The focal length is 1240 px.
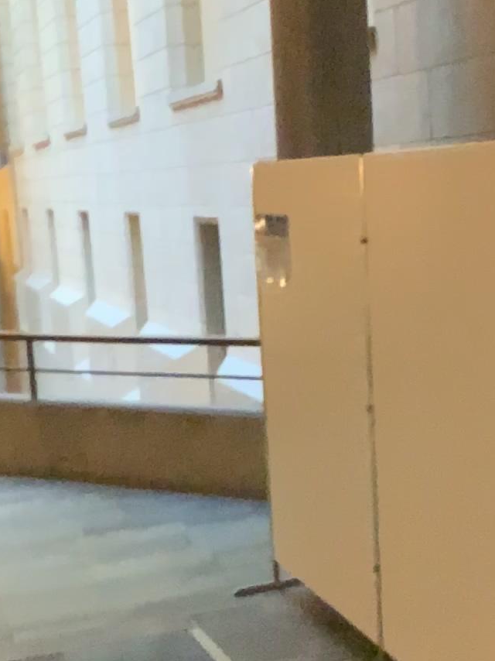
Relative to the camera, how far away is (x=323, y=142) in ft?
15.9

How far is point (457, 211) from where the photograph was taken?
360 cm

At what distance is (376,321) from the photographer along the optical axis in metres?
4.42

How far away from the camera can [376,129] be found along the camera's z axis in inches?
171

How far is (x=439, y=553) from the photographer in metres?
3.96

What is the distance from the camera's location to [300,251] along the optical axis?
496cm
